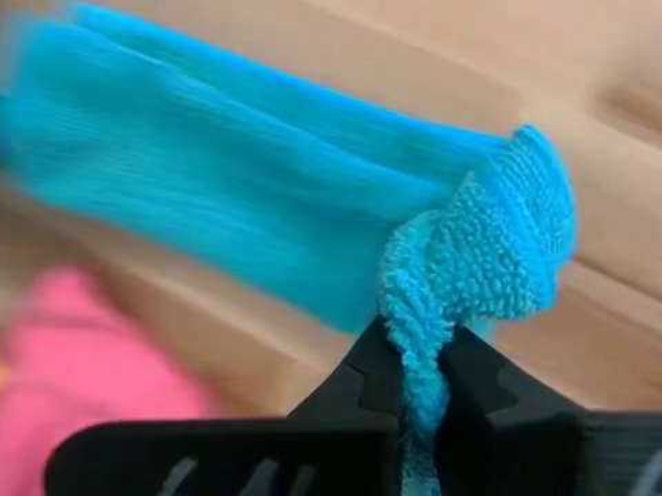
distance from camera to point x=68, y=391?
around 222 millimetres
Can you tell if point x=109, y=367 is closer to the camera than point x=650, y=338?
no
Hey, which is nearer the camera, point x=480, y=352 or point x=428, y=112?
point x=480, y=352
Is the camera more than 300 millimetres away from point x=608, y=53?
no
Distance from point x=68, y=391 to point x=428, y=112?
around 209 millimetres
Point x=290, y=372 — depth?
around 196 millimetres
